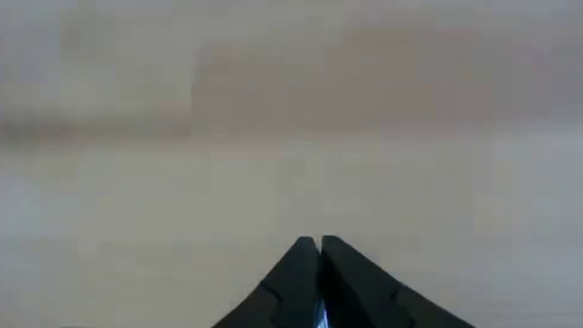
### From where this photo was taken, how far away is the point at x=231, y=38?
19.4 centimetres

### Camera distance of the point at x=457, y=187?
16.2 centimetres

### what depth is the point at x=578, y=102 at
16.5 centimetres

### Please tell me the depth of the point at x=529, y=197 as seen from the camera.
15.7 centimetres

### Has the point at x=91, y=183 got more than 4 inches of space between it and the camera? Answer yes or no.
yes

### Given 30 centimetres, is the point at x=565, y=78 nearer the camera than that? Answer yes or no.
yes

